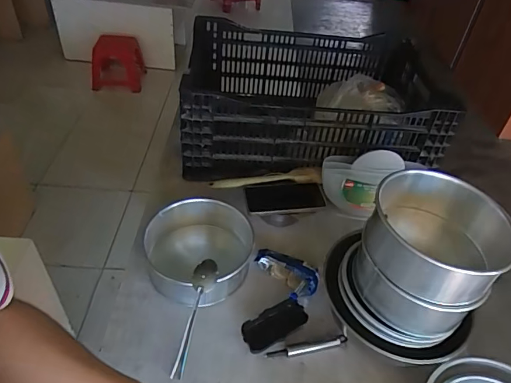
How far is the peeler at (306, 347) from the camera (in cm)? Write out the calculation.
Opposite edges: (266, 356), (347, 339)
Actual size ~ 13.3 cm
Size in the image = sqrt((347 - 266)**2 + (356 - 339)**2) = 83 px
Focal length ~ 410 px
Distance from the camera = focal length * actual size / size in the image = 410 * 13.3 / 83 = 65.7 cm
